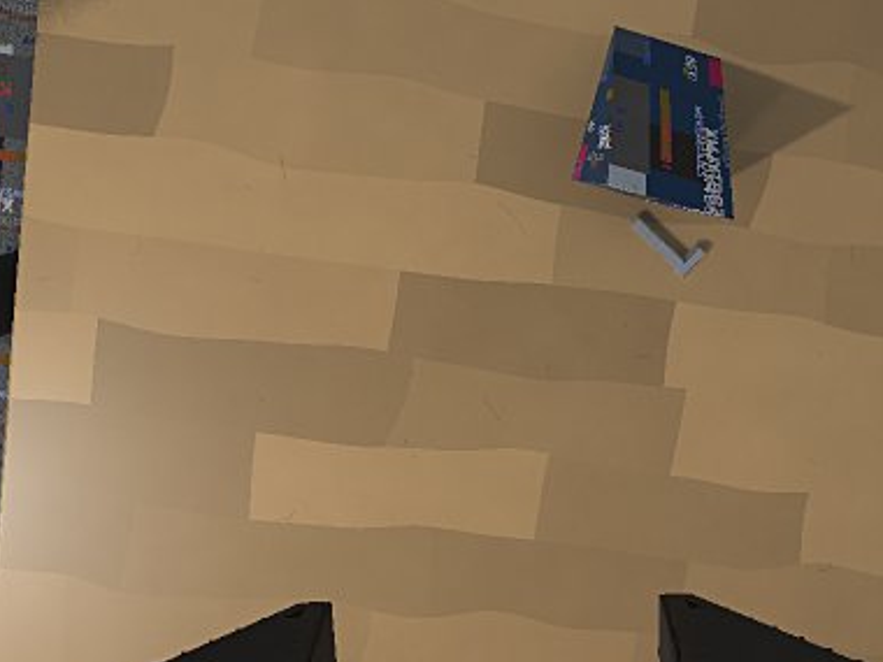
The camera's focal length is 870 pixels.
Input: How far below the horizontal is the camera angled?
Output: 78 degrees
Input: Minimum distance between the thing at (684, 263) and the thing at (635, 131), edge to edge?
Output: 0.8 cm
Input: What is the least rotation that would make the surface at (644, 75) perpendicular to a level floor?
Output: 44 degrees
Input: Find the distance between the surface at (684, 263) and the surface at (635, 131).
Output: 9.1 cm
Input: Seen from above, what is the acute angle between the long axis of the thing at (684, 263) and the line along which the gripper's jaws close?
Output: 45 degrees
